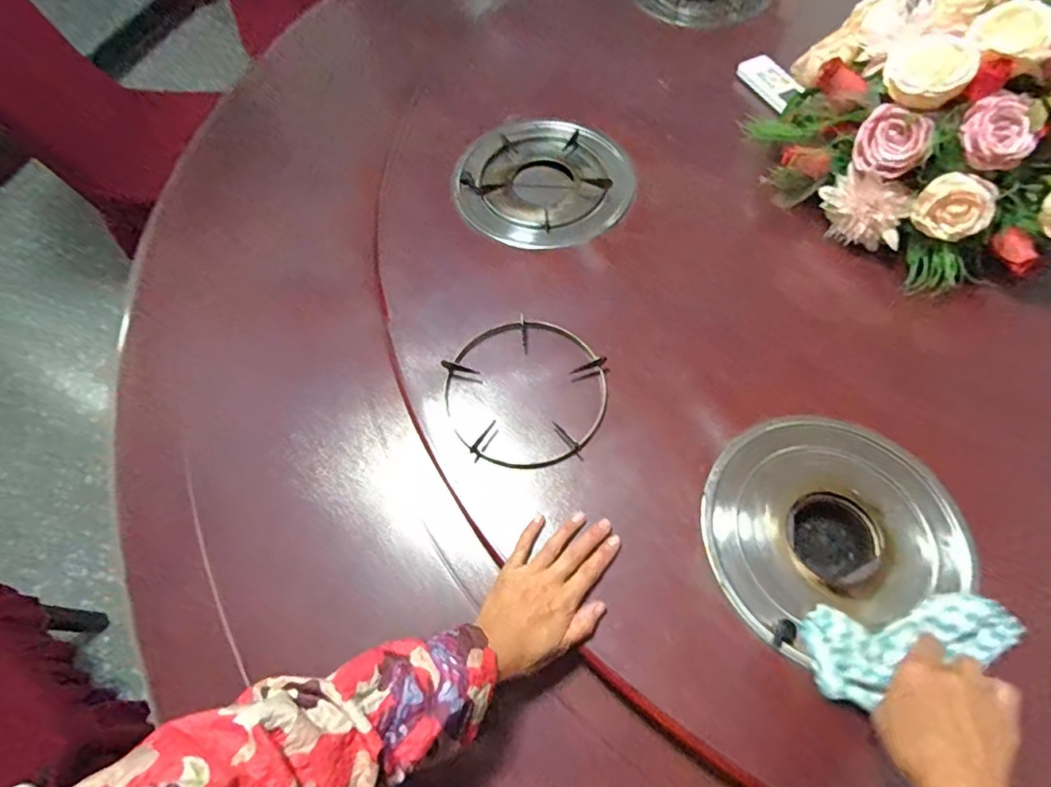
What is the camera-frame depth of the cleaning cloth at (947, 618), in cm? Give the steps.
Edge pixels: (804, 653), (1024, 633)
Actual span across the line of sight ≈ 19.8 cm
Apparent span = sqrt((1024 - 804)^2 + (653 - 633)^2) = 221 px
Focal length ≈ 540 px
Depth = focal length * actual span / apparent span = 540 * 19.8 / 221 = 48.4 cm
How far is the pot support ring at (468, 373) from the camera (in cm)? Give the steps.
Edge pixels: (442, 393), (609, 394)
Actual span across the line of sight ≈ 19.4 cm
Apparent span = sqrt((609 - 442)^2 + (394 - 393)^2) = 167 px
Depth = focal length * actual span / apparent span = 540 * 19.4 / 167 = 62.7 cm
